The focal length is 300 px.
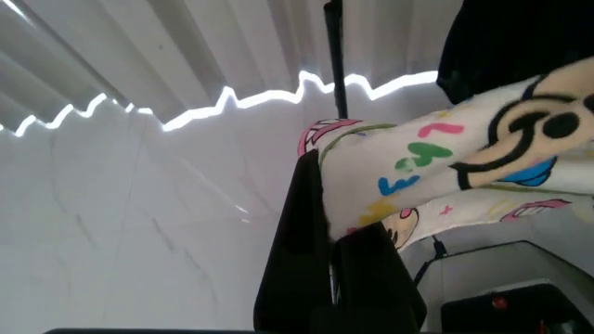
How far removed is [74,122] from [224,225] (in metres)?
0.929

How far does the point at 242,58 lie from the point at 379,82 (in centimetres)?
55.8

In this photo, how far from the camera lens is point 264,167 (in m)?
1.188

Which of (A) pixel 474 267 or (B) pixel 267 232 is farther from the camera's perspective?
(B) pixel 267 232

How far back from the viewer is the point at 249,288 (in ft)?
3.324

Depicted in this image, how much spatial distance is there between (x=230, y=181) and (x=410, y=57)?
0.855 m

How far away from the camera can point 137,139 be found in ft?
4.328

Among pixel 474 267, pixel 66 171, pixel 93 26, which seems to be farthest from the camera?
pixel 66 171

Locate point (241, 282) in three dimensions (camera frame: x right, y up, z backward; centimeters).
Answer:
(-18.0, -39.3, -102.7)

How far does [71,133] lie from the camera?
1.381 metres

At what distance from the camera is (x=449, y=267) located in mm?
721

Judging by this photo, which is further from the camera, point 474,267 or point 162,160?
point 162,160

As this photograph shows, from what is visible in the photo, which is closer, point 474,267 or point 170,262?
point 474,267

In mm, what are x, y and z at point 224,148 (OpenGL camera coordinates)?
(-291, 81, -1245)

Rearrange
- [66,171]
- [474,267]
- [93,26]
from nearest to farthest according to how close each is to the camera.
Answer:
[474,267] → [93,26] → [66,171]

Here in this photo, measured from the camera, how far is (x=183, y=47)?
110.8 cm

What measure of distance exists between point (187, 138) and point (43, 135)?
0.740m

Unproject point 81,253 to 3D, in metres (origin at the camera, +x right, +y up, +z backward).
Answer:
(-0.837, -0.336, -1.162)

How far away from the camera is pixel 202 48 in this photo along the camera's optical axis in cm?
112.9

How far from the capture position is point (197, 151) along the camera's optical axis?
1.260 m

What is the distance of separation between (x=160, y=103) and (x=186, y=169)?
1.156 feet

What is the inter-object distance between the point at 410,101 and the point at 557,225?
0.627m

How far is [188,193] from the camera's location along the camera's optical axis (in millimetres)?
1200
